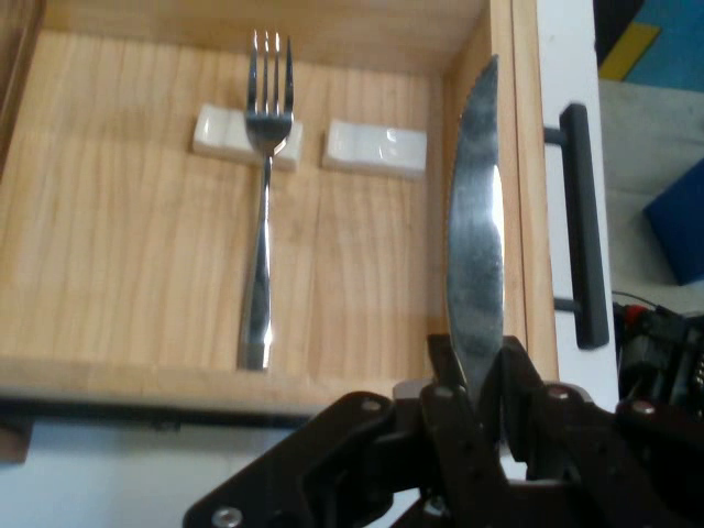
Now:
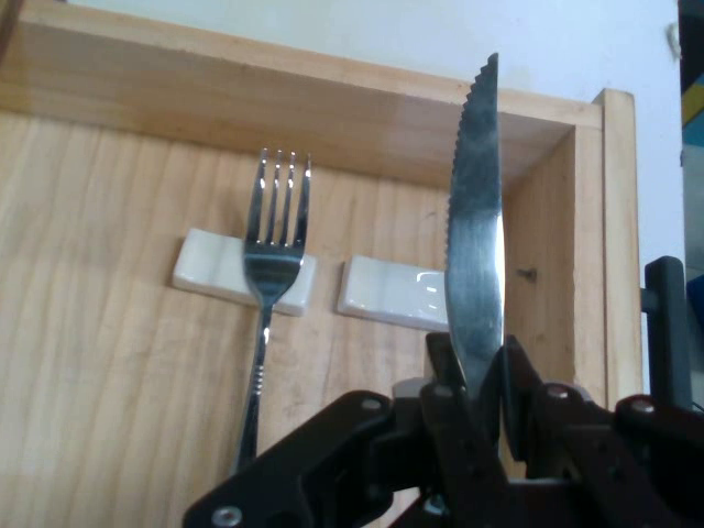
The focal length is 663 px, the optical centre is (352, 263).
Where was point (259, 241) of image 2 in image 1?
[256, 108]
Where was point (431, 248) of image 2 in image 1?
[393, 114]
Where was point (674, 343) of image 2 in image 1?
[581, 165]
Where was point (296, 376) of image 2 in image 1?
[294, 214]
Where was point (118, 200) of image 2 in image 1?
[144, 92]
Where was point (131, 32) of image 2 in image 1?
out of view
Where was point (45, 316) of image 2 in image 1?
[98, 178]
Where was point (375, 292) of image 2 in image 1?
[350, 146]
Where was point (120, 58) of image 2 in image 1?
out of view
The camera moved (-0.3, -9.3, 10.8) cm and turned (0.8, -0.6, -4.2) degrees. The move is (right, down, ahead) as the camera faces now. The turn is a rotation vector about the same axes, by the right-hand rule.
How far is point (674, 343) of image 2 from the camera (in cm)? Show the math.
Match in image 1: (581, 165)
Lens distortion: small
With the camera's turn undone = (581, 165) rotated by (-0.8, 0.6, 4.2) degrees = (595, 191)
Disparity in y = 191 - 343 = -152 px
Pixels from centre = 191 - 263 = -72 px
Depth = (focal length * move down - pixels from centre * move ahead) / disparity = (663 * (-9.3) - (-72) * 10.8) / (-152) = (-6165.9 - (-777.6)) / (-152) = -5388.3 / (-152) = 35.4 cm
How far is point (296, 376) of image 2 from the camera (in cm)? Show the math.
Match in image 1: (294, 214)
Lens distortion: small
With the camera's turn undone = (294, 214) rotated by (-0.8, 0.6, 4.2) degrees = (304, 219)
Disparity in y = 219 - 376 = -157 px
Pixels from centre = 219 - 263 = -44 px
Depth = (focal length * move down - pixels from centre * move ahead) / disparity = (663 * (-9.3) - (-44) * 10.8) / (-157) = (-6165.9 - (-475.2)) / (-157) = -5690.7 / (-157) = 36.2 cm
